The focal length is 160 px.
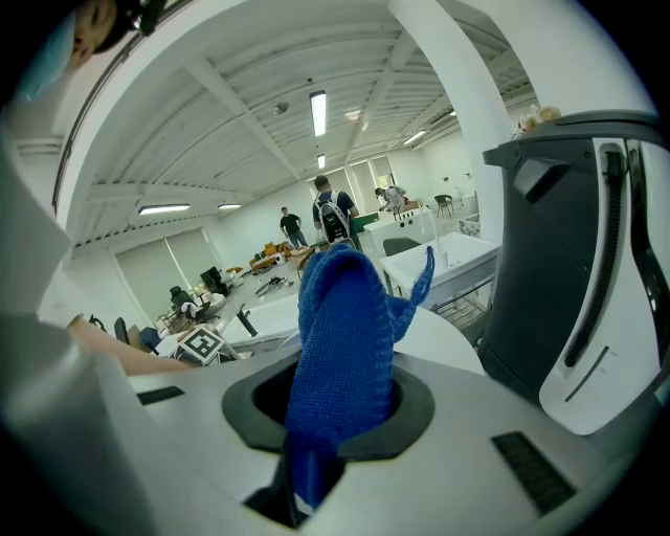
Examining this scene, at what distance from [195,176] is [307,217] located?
3.586 metres

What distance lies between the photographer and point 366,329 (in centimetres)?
6.4

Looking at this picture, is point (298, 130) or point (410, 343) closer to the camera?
point (410, 343)

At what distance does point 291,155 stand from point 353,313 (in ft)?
14.875

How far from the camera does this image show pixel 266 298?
3.323m

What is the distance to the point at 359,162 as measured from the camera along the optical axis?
195.62 inches

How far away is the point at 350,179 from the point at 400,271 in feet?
17.113

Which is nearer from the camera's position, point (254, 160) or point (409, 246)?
point (409, 246)

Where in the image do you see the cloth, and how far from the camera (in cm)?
(343, 331), 6.4 cm

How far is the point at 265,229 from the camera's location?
5.271 meters

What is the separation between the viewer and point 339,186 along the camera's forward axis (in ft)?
17.085

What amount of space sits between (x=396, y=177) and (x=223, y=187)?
544.0 centimetres

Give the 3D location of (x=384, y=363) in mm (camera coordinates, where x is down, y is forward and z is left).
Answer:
(41, 57, -22)

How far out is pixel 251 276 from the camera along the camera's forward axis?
5.200 metres

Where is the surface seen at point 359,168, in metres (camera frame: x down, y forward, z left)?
(-3.427, 5.033, -0.969)

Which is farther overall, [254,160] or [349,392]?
[254,160]

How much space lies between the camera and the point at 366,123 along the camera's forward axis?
100.41 inches

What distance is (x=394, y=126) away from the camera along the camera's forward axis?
3.229 meters
